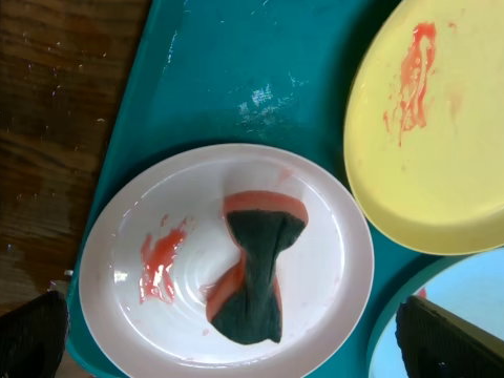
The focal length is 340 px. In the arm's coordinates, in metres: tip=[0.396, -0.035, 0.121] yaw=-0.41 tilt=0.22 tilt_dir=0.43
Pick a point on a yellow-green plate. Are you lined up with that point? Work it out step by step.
Yellow-green plate: at (458, 116)
Where the gripper would land: (203, 189)
Gap right in the image ≈ 0.163 m
Gap up in the image ≈ 0.045 m
Image right, in the arm's axes = (cos(yaw), sin(yaw)) = (cos(-0.41), sin(-0.41)) = (0.917, -0.399)
Image up, in the arm's axes = (-sin(yaw), cos(yaw)) = (0.399, 0.917)
Move = gap right * image right + gap up * image up = 0.163 * (0.917, -0.399) + 0.045 * (0.399, 0.917) = (0.167, -0.024) m
Target = tip + move = (0.396, -0.035) + (0.167, -0.024) = (0.563, -0.059) m
Length of the move = sqrt(0.167^2 + (-0.024)^2) = 0.169 m
Lined up (within 0.02 m)? 0.169 >= 0.02, so no
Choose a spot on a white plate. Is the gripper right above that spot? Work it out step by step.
White plate: at (156, 337)
Where the gripper would land: (203, 189)
Gap right in the image ≈ -0.035 m
Gap up in the image ≈ -0.109 m
Image right, in the arm's axes = (cos(yaw), sin(yaw)) = (cos(-0.41), sin(-0.41)) = (0.917, -0.399)
Image up, in the arm's axes = (-sin(yaw), cos(yaw)) = (0.399, 0.917)
Move = gap right * image right + gap up * image up = -0.035 * (0.917, -0.399) + (-0.109) * (0.399, 0.917) = (-0.076, -0.086) m
Target = tip + move = (0.396, -0.035) + (-0.076, -0.086) = (0.320, -0.121) m
Length of the move = sqrt((-0.076)^2 + (-0.086)^2) = 0.115 m
Lined up (within 0.02 m)? 0.115 >= 0.02, so no
